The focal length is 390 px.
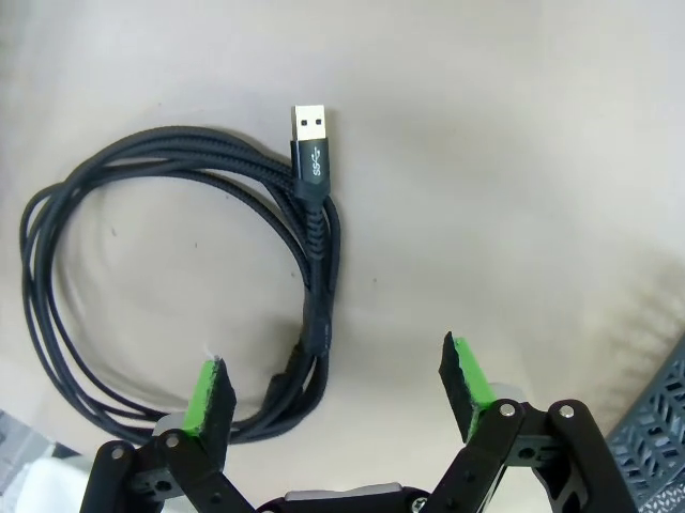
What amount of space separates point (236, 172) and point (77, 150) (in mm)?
82

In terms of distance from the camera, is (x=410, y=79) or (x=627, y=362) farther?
(x=627, y=362)

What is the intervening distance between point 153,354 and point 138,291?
0.039 meters

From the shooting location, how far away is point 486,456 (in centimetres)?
7.9

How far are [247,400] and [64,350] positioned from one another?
0.119 meters

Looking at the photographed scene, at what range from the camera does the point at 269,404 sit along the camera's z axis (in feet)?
0.585

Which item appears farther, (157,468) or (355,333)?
(355,333)

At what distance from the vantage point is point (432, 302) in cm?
18.1

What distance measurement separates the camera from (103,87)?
13.5 centimetres

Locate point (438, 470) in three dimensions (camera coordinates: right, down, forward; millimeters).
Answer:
(65, 144, 237)

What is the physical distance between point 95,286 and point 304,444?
0.151m

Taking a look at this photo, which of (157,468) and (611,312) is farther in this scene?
(611,312)

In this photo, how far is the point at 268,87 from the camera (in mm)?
140

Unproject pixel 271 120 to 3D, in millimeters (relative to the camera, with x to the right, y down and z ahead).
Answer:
(-29, -57, 146)

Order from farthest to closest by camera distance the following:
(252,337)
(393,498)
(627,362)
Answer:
(627,362) > (252,337) > (393,498)

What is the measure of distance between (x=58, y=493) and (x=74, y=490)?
1.8 centimetres

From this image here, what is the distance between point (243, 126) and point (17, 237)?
14.7 cm

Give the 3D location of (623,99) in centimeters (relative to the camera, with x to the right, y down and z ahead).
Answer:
(13.5, -7.9, 14.1)

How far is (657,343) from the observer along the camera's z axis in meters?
0.203

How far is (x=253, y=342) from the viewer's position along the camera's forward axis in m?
0.187

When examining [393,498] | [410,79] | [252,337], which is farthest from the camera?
[252,337]

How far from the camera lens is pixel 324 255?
0.157 m

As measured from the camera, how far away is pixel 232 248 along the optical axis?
0.167m
